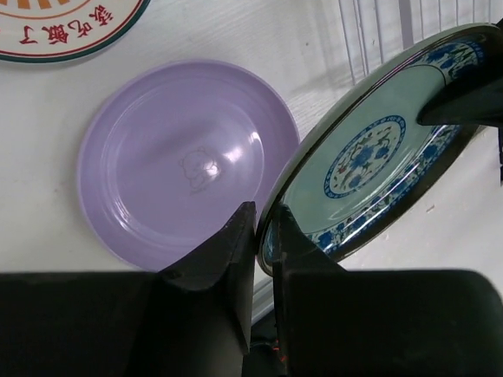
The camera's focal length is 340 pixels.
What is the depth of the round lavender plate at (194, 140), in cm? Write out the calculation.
Actual size ≈ 18.9 cm
Edges: (84, 213), (278, 96)
Size in pixels = sqrt((278 - 84)^2 + (213 - 96)^2) = 227 px
Depth = focal length * actual size / size in pixels = 340 * 18.9 / 227 = 28.3 cm
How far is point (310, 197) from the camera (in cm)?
17.6
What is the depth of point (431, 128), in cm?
19.5
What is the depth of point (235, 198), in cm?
34.3
